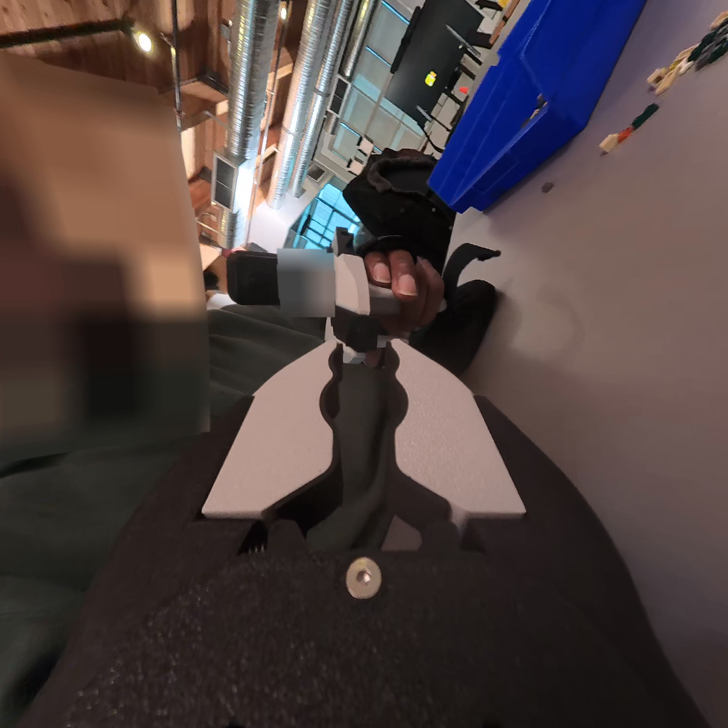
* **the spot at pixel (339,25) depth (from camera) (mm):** 4450
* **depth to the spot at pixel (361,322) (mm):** 157
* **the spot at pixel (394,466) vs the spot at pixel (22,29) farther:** spot at pixel (22,29)
